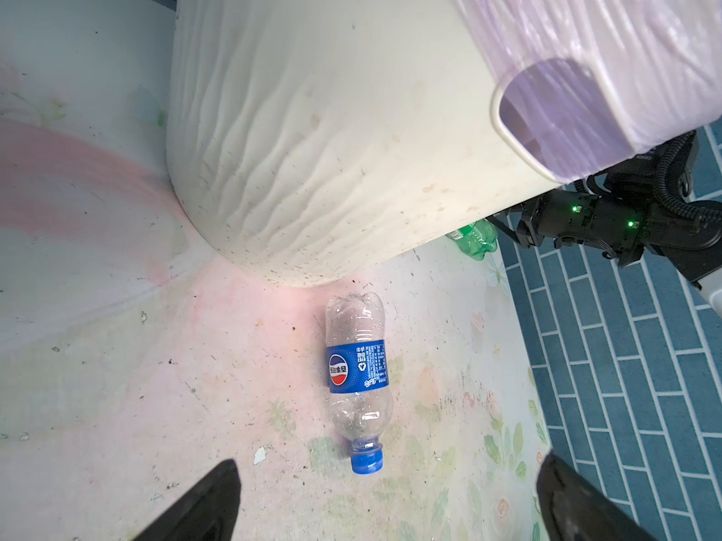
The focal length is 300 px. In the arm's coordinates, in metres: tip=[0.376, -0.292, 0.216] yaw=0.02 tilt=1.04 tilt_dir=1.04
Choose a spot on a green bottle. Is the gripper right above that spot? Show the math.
Green bottle: at (476, 238)
Where the gripper would land: (205, 442)
Gap right in the picture ≈ 0.332 m
Gap up in the picture ≈ 0.268 m
Picture right, in the arm's axes = (cos(yaw), sin(yaw)) = (cos(0.02), sin(0.02)) = (1.000, 0.020)
Picture up, in the arm's axes = (-sin(yaw), cos(yaw)) = (-0.020, 1.000)
Move = gap right × picture right + gap up × picture up = 0.332 × (1.000, 0.020) + 0.268 × (-0.020, 1.000) = (0.327, 0.275) m
Target = tip + move = (0.376, -0.292) + (0.327, 0.275) = (0.703, -0.017) m
Distance to move = √(0.327² + 0.275²) = 0.427 m
Lined up (within 0.02 m)? 0.427 ≥ 0.02, so no
